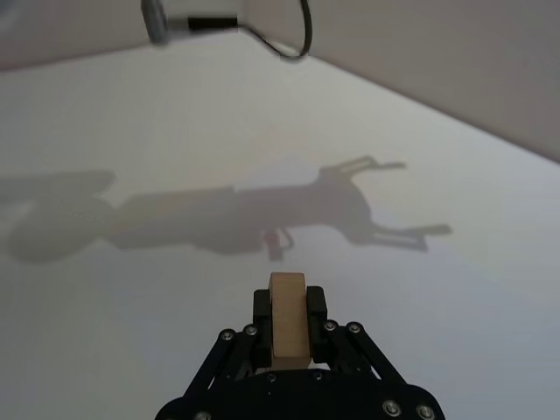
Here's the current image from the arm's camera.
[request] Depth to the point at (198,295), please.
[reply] approximately 232 mm
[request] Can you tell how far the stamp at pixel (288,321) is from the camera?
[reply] approximately 157 mm
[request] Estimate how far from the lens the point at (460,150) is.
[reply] approximately 366 mm
